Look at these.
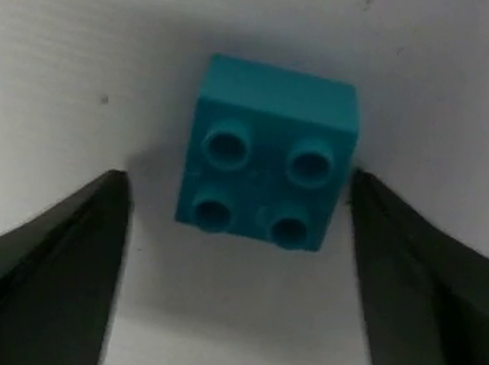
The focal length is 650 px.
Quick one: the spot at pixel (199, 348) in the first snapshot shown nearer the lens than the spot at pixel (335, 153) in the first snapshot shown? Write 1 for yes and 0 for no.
0
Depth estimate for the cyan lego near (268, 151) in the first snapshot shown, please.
0.123 m
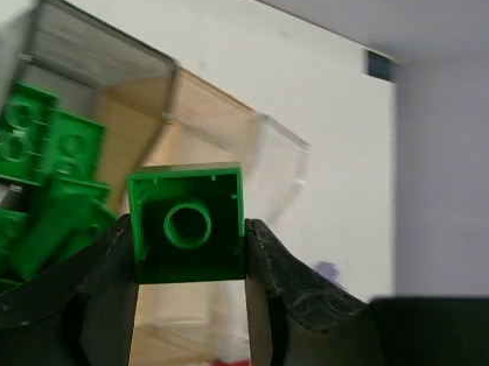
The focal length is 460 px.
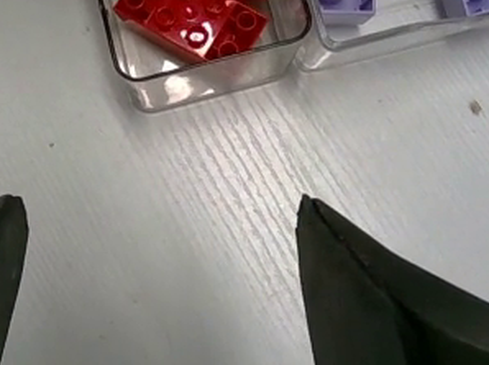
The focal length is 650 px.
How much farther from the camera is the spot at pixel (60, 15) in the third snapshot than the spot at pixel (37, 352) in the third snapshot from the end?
0.205 m
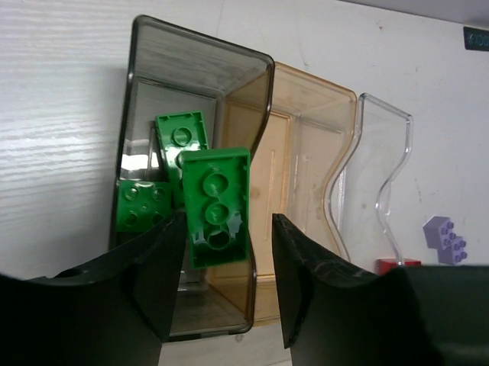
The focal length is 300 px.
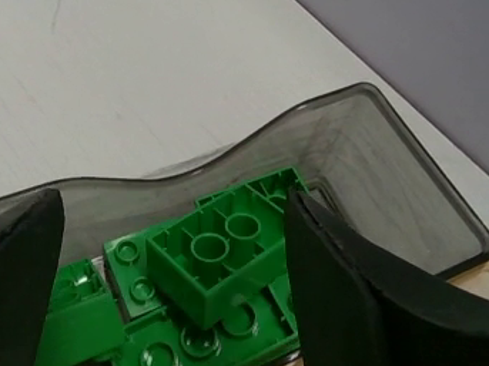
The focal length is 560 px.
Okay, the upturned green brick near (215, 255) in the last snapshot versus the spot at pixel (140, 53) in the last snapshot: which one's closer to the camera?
The upturned green brick near (215, 255) in the last snapshot
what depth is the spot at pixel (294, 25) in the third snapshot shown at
0.276 m
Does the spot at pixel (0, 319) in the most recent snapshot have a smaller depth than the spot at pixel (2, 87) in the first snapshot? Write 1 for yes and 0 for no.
1
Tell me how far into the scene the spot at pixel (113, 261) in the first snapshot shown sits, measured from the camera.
0.139 m
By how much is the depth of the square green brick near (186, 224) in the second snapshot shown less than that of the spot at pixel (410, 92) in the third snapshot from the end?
0.175 m
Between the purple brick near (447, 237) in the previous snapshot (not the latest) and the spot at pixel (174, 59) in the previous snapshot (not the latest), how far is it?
0.395 m
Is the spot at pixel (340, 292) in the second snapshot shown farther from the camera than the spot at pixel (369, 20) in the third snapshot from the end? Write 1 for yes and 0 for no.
0
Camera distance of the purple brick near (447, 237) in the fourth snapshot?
0.382 m
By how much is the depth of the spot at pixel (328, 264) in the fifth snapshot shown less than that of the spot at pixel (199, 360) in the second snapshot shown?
0.165 m
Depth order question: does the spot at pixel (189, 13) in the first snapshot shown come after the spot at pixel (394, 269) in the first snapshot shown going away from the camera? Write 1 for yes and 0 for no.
1
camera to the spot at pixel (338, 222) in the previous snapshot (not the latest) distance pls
0.307 m
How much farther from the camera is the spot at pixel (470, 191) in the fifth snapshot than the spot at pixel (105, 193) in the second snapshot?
0.057 m
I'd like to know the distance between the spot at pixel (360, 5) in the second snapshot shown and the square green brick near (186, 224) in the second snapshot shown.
0.386 m
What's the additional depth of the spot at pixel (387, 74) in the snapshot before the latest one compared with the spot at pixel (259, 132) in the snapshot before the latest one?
0.167 m
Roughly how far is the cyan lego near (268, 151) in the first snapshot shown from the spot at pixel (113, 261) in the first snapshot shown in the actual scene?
0.042 m
